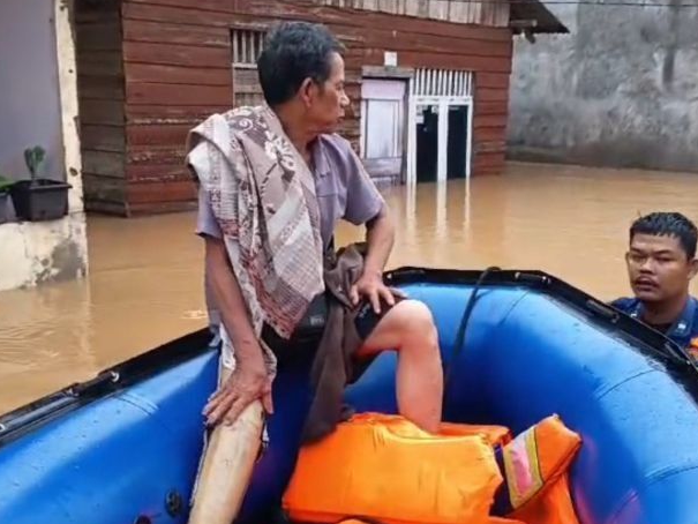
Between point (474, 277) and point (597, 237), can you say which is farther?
point (597, 237)

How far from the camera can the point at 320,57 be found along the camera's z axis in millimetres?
2043

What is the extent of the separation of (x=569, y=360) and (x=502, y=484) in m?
0.43

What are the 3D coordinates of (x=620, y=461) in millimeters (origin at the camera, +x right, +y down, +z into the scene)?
(541, 397, 1848)

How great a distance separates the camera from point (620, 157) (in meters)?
16.4

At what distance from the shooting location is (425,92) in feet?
42.1

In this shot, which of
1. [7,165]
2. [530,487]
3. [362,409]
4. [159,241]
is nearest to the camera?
[530,487]

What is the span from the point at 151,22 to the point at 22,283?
3.87m

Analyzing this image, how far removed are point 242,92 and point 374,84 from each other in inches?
101

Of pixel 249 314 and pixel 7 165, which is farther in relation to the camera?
pixel 7 165

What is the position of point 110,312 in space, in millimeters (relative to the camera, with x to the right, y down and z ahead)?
(-1378, 289, 5346)

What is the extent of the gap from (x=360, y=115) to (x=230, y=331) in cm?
997

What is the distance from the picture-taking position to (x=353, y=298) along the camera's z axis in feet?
7.60

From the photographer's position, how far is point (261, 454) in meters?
2.06

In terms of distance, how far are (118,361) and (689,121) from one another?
530 inches

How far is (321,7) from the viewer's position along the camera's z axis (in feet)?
35.0

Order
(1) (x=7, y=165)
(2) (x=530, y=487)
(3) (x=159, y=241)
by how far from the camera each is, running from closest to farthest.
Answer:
(2) (x=530, y=487) → (1) (x=7, y=165) → (3) (x=159, y=241)

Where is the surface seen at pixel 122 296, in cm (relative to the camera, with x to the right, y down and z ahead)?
(-140, 21, 575)

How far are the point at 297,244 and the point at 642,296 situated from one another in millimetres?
1087

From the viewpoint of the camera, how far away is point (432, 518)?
189 cm

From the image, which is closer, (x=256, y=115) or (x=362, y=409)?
(x=256, y=115)

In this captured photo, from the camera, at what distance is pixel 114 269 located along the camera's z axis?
658 centimetres

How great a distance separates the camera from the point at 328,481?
204cm
